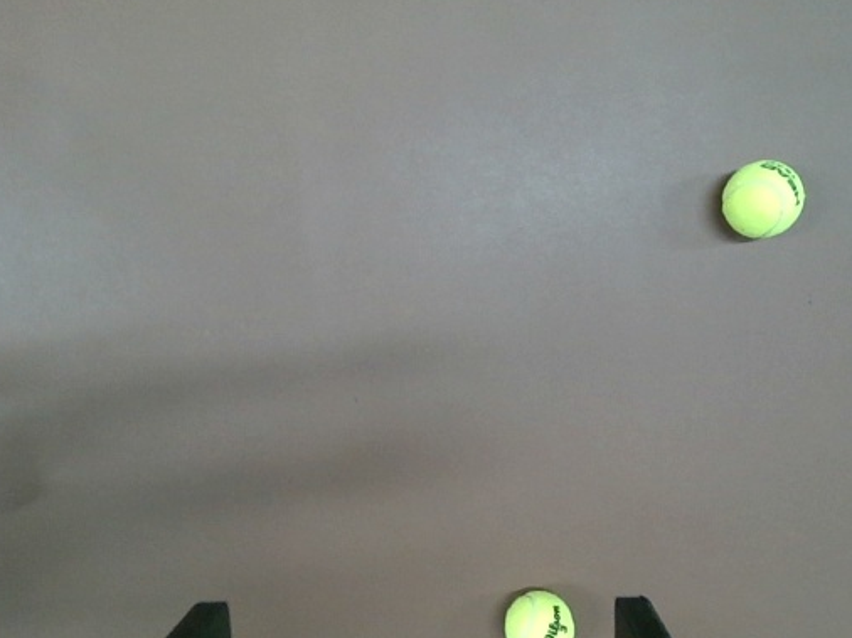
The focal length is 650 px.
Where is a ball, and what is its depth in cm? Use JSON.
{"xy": [763, 192], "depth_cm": 55.3}
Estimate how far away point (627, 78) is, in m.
0.581
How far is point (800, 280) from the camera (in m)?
0.618
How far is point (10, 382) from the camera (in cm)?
62.4
